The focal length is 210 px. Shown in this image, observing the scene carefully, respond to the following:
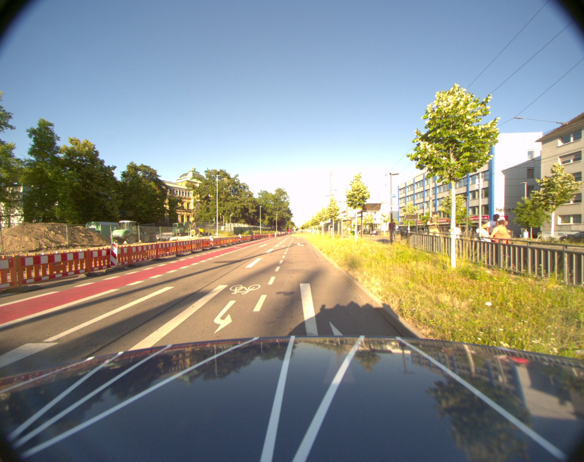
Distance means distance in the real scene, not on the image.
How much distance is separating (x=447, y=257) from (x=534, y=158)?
53.1m

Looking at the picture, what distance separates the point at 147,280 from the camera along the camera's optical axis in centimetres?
764

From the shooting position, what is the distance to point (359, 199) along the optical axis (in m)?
15.1

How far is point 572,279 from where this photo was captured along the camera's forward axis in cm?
409

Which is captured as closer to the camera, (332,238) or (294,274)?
(294,274)

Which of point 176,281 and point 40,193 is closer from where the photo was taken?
point 176,281

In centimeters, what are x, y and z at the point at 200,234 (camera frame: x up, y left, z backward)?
(-15, 1674, -3701)

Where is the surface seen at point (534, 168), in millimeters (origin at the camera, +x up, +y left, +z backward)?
(12026, -45098, -38278)

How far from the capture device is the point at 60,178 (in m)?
30.8

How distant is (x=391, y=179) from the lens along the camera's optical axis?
1298 cm

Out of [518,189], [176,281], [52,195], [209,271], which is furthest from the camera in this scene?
[518,189]

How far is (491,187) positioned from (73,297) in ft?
183

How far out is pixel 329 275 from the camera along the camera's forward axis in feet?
24.5

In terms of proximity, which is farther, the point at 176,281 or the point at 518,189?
the point at 518,189

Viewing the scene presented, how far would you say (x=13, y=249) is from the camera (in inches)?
529

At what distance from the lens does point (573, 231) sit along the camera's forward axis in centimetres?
2747

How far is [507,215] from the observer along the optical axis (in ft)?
127

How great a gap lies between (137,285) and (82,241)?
54.9 ft

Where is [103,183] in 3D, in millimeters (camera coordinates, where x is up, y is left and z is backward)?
(9162, 35054, -37804)

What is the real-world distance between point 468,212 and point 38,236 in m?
59.3

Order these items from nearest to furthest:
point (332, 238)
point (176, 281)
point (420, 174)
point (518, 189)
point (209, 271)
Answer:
point (420, 174) → point (176, 281) → point (209, 271) → point (332, 238) → point (518, 189)

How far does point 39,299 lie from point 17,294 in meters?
0.99

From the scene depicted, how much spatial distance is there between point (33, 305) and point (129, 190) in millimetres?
46694
